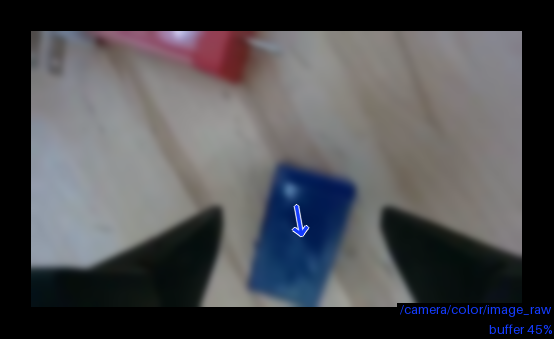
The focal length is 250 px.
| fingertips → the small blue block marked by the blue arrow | 0.9cm. |
